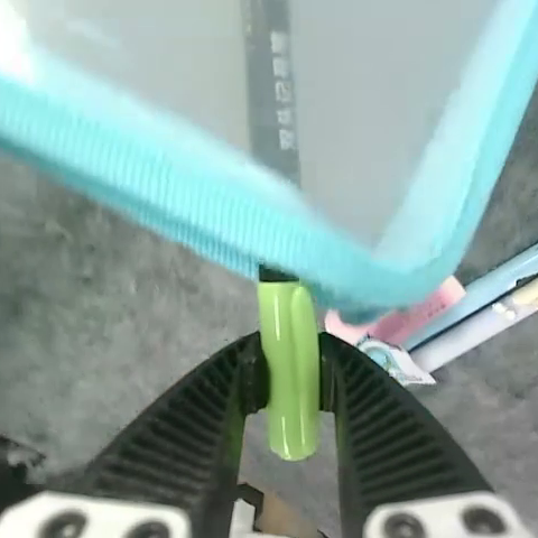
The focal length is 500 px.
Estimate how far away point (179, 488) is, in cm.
8.1
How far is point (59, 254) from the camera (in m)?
0.221
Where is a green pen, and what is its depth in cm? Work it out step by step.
Position in the image: (289, 371)
Edge pixels: (285, 281), (297, 459)
Size in pixels = sqrt((297 - 285)^2 + (459 - 281)^2) = 178 px
True size ≈ 4.6 cm
Distance = focal length * true size / size in pixels = 500 * 4.6 / 178 = 12.9 cm
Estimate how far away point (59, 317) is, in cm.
23.3
